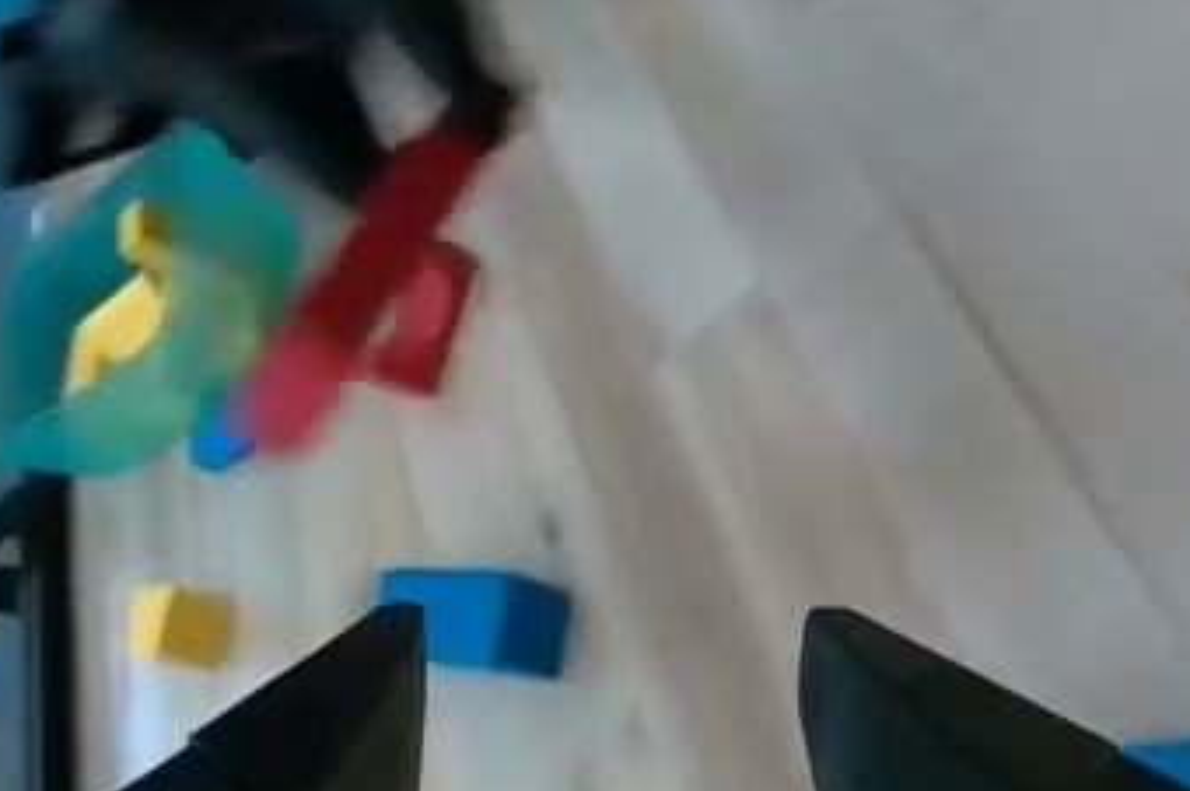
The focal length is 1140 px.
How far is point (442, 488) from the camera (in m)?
0.425
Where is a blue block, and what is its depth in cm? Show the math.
Position in the image: (495, 614)
Opposite edges: (466, 668), (479, 570)
Apparent size = √((479 - 466)² + (668 - 570)²) = 99 px
Real size ≈ 3.0 cm
Depth = focal length × real size / apparent size = 1140 × 3.0 / 99 = 34.5 cm
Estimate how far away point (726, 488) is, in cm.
33.5
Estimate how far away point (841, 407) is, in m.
0.316
